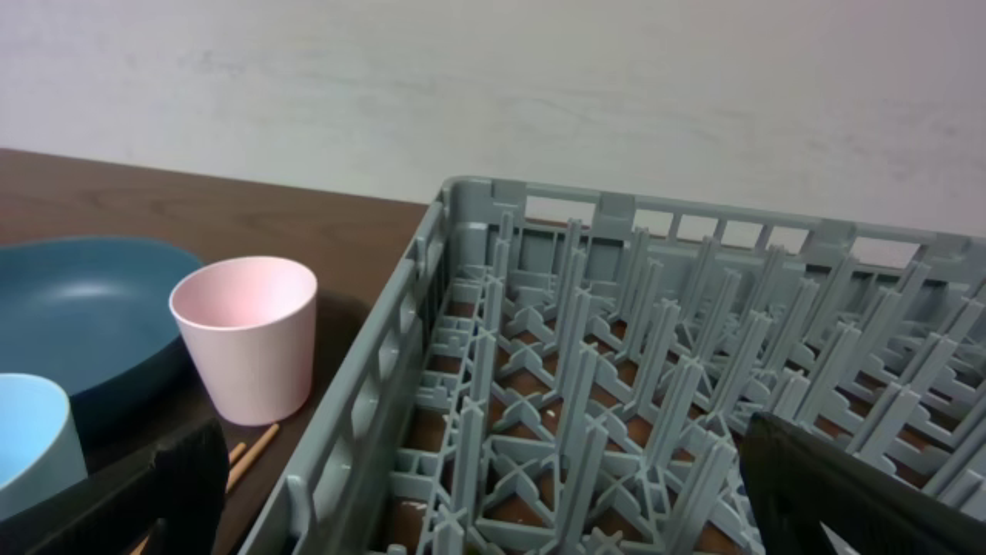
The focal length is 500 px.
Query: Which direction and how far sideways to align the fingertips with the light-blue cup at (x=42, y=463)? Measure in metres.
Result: left 0.158 metres
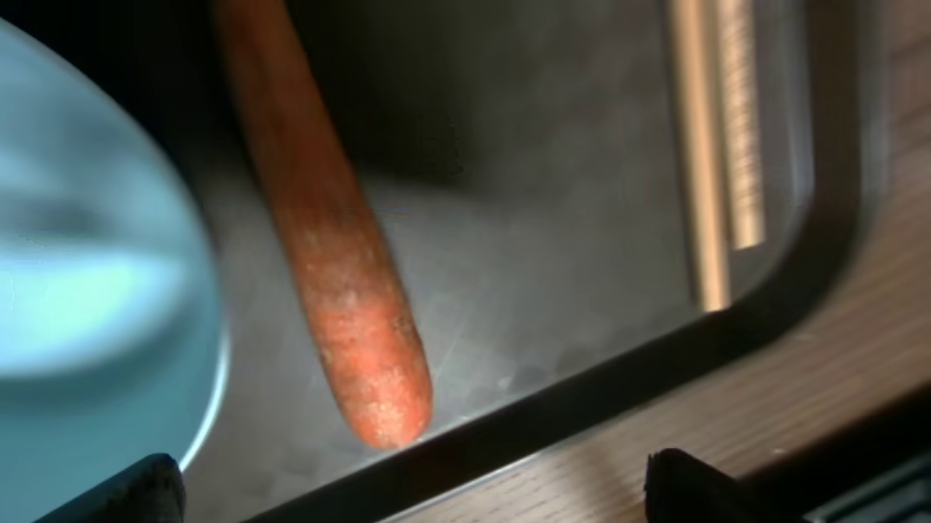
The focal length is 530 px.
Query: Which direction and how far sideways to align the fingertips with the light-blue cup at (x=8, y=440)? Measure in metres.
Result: left 0.111 metres
